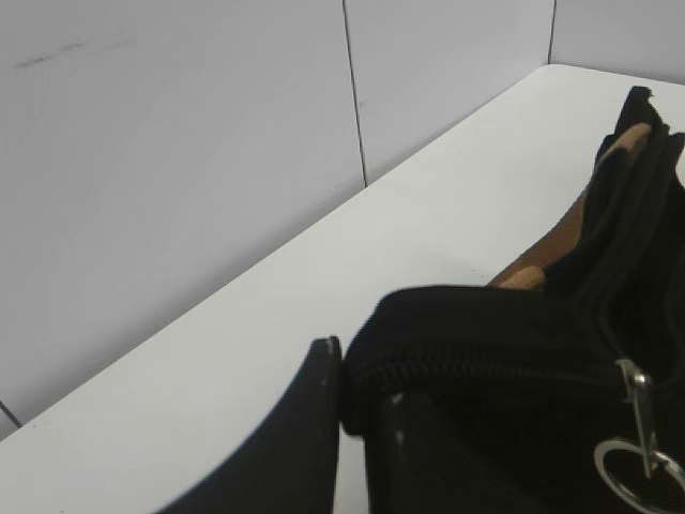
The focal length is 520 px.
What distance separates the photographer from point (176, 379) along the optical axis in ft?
1.190

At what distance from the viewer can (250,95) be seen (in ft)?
1.338

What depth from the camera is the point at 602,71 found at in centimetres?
67.2

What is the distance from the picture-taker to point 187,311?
43.8 centimetres

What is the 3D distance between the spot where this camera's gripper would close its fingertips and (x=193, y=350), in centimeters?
28.9

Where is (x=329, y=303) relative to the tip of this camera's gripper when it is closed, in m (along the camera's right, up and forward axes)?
(-0.013, -0.018, 0.283)

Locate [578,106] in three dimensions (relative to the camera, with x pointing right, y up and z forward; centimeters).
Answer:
(26.8, 15.1, 60.2)

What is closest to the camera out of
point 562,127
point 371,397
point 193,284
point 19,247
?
point 371,397

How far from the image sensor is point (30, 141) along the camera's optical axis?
1.029ft

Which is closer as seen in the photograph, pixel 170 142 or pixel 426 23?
pixel 170 142

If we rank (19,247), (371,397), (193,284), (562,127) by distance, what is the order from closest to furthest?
(371,397) → (19,247) → (193,284) → (562,127)

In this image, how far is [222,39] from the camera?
375 mm

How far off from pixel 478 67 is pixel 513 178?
6.70 inches

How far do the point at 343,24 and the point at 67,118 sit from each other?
234 millimetres

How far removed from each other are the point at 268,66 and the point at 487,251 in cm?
22.7

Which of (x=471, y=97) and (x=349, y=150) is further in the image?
(x=471, y=97)

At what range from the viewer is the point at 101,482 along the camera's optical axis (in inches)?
12.14

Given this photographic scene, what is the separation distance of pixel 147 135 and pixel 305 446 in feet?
1.078

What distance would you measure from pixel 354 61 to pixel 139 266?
0.253 m

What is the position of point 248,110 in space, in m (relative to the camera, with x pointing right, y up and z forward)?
(-0.073, 0.100, 0.411)

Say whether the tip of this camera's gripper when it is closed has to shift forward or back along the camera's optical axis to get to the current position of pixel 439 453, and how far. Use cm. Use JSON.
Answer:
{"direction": "back", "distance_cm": 4.6}

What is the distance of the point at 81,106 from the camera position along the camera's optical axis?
0.327 meters

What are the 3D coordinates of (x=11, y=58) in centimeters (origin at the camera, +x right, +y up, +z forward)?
(-18.2, 10.0, 29.2)

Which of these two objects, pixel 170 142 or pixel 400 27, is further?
pixel 400 27

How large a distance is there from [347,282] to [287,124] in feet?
0.465

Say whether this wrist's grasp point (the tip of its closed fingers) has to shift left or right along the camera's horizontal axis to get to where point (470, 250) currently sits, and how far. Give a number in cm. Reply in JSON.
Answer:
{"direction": "right", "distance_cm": 10.2}

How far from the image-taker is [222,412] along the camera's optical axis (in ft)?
1.104
